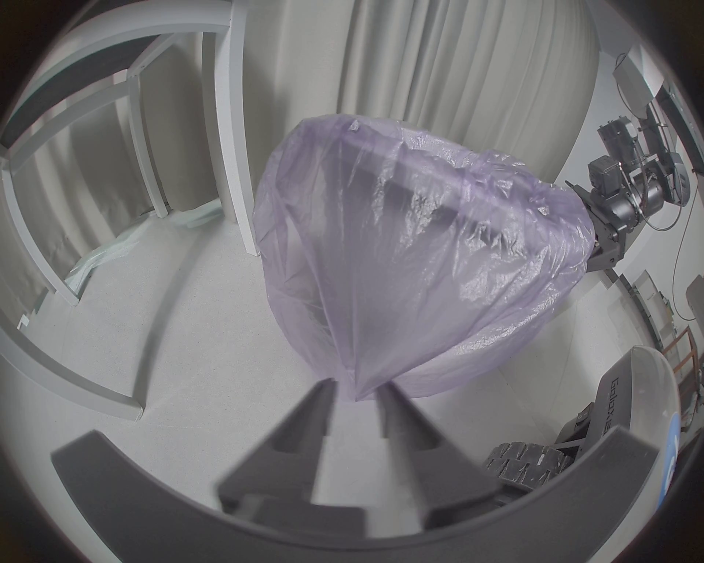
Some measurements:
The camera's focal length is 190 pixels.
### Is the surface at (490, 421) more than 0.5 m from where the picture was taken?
no

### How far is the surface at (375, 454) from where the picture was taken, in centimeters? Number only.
17.6

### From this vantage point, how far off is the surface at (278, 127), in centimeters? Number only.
32.9

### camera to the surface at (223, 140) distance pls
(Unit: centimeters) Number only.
18.4

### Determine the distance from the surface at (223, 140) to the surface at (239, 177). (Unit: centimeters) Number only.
5.7

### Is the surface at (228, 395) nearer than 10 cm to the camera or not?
no

